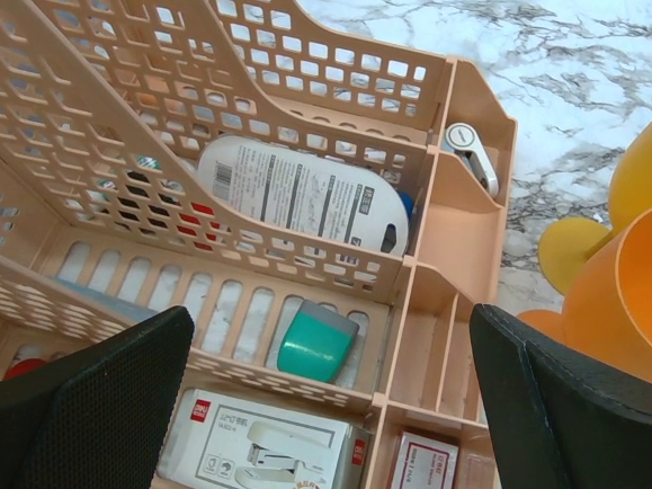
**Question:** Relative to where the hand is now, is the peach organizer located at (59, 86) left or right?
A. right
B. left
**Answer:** B. left

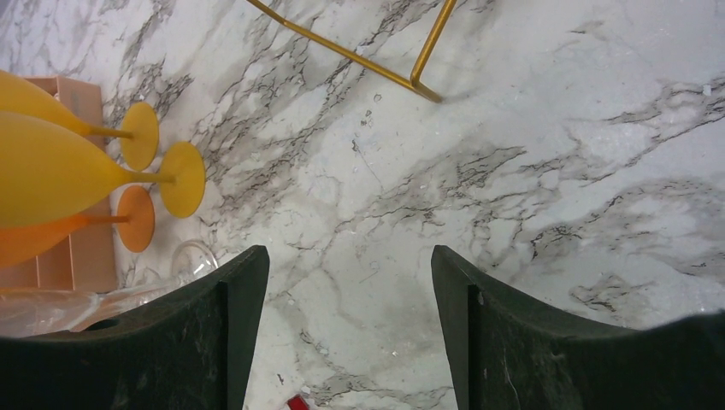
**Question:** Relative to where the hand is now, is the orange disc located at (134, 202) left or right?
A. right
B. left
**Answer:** B. left

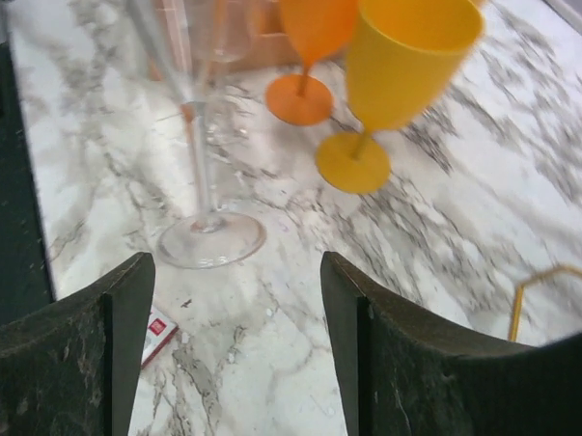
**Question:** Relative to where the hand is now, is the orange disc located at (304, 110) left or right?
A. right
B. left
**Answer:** A. right

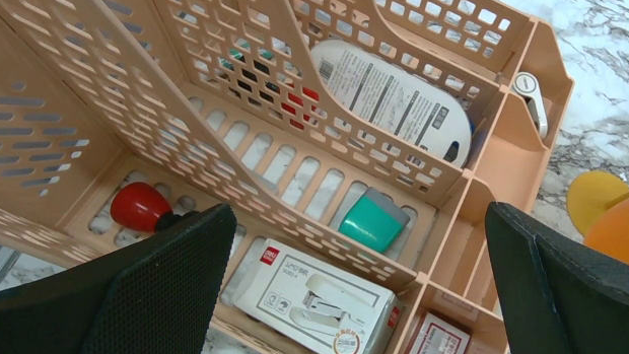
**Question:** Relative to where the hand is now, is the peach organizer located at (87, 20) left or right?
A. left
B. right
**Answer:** A. left

